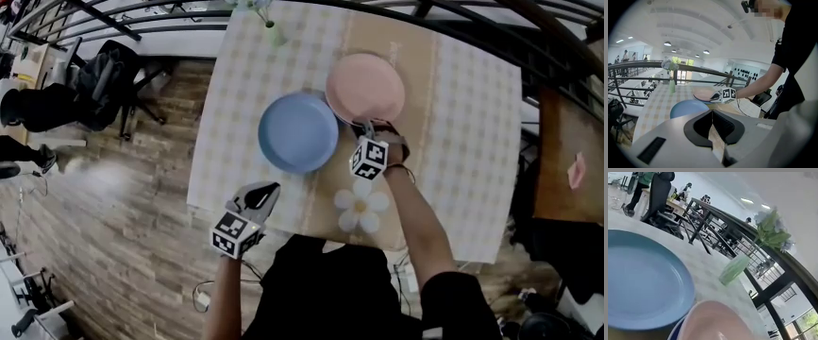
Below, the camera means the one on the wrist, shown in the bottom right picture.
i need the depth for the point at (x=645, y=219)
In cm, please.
~123.9 cm.
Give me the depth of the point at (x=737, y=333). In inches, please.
~7.5 in.
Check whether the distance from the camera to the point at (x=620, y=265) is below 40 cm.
Yes.
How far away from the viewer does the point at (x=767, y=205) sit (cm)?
~461.8 cm.
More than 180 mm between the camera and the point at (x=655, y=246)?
Yes.
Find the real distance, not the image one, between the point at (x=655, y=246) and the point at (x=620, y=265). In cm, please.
~11.1 cm.
